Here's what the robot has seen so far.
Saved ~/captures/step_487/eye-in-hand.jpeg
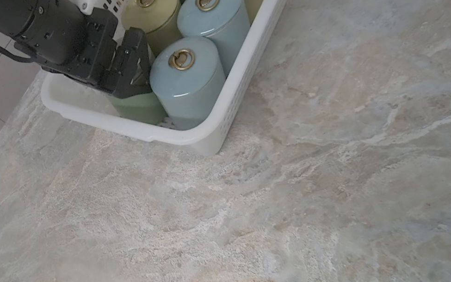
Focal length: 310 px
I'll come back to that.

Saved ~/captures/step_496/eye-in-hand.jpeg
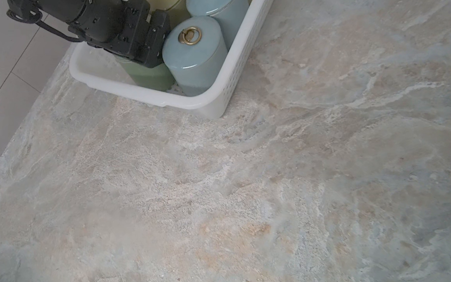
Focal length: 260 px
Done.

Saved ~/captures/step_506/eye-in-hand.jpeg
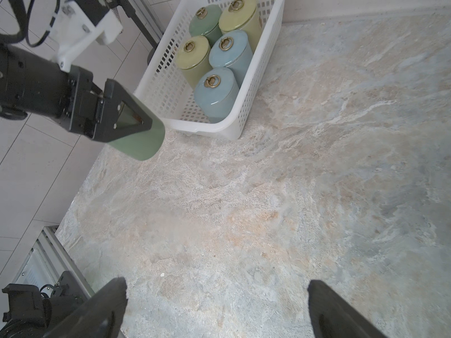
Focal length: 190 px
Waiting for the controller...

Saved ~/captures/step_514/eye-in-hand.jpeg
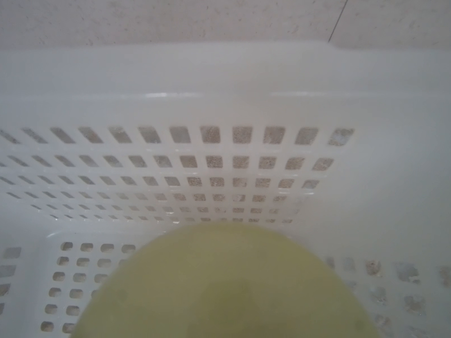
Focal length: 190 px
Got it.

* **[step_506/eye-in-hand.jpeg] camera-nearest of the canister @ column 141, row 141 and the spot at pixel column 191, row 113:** canister @ column 141, row 141
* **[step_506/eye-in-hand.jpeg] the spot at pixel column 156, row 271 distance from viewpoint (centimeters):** 37
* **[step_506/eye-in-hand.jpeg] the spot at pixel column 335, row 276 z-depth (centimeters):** 26
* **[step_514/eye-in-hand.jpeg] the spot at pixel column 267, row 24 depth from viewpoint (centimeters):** 14
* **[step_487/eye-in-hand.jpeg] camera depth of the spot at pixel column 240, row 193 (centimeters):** 38
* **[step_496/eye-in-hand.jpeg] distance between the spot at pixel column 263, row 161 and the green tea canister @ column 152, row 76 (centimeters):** 20
